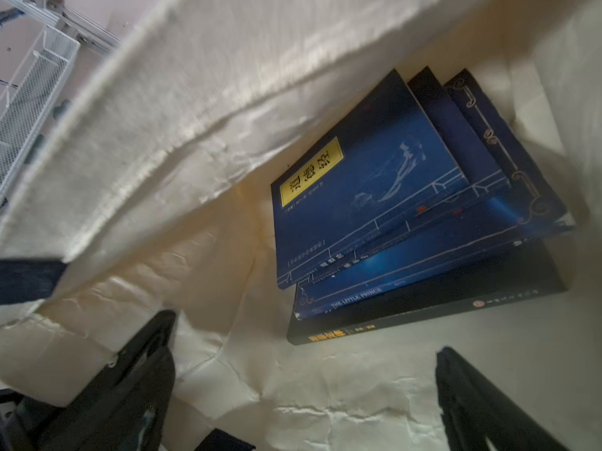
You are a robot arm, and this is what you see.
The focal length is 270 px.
If the gripper were lined up over the navy book @ (488,180) but meant to reach the blue book @ (381,168), which way should it shift in the image, right or left?
=> left
Should a gripper that must stay clear of the blue book @ (381,168) avoid moving left from the navy book @ (488,180), as seen by the camera?
=> yes
